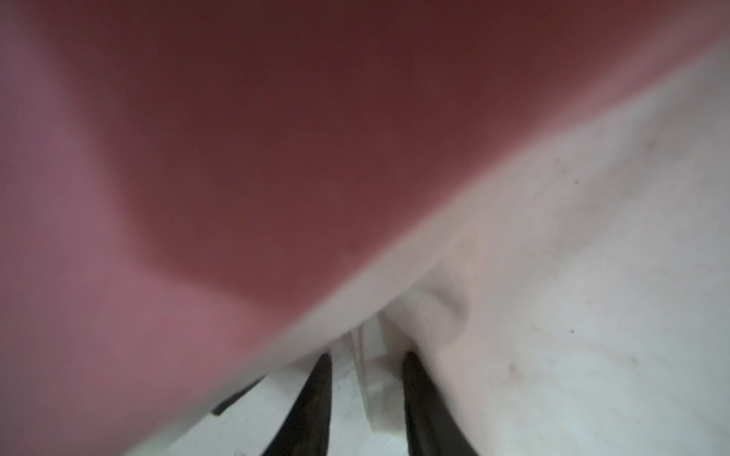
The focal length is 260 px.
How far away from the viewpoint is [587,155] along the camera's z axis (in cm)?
8.0

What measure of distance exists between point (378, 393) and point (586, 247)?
8.9cm

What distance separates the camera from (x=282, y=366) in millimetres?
96

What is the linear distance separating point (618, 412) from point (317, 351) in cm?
12.4

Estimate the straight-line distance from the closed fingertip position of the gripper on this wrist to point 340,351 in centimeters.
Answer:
1.1

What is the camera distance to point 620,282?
3.56 inches

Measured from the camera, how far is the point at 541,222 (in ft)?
0.279

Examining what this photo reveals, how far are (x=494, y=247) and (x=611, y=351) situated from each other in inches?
2.50

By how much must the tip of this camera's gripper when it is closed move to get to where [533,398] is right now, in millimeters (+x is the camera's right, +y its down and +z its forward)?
(67, 14, 8)

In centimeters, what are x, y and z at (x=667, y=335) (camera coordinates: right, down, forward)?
(11.4, 4.0, 9.7)

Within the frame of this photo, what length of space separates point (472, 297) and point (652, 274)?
0.064m

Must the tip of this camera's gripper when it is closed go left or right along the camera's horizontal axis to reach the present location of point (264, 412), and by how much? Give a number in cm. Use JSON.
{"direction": "left", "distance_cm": 3.9}

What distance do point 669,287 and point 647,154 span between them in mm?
48

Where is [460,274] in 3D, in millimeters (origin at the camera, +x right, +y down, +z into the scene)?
(33, 17, 90)

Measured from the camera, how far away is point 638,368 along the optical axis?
0.099m

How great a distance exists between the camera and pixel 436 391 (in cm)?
7.4

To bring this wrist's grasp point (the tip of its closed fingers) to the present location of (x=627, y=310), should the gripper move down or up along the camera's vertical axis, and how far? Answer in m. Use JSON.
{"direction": "up", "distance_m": 0.021}

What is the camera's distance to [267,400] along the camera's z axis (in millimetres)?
97

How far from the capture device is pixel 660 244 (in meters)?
0.087

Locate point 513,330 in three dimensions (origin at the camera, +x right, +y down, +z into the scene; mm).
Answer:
(54, 37, 95)

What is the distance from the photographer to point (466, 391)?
3.97 inches

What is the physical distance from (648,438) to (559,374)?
5.4 cm
